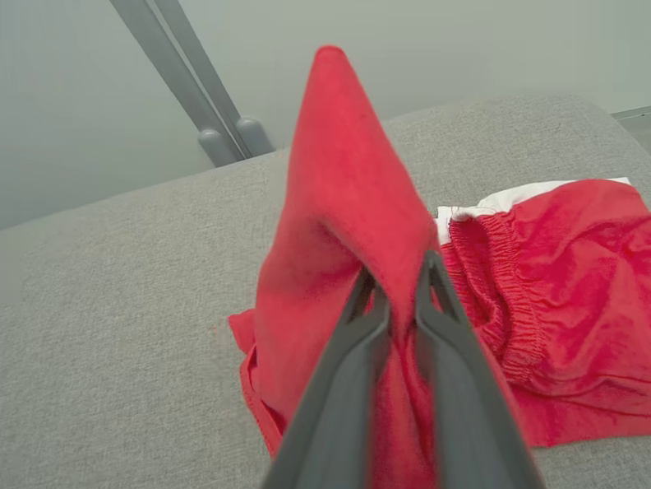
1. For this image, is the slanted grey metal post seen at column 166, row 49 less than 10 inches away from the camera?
No.
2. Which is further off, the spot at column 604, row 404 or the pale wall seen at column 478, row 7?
The pale wall seen at column 478, row 7.
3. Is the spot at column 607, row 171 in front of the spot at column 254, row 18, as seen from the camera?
Yes.
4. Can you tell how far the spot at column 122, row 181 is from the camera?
Around 30.4 inches.
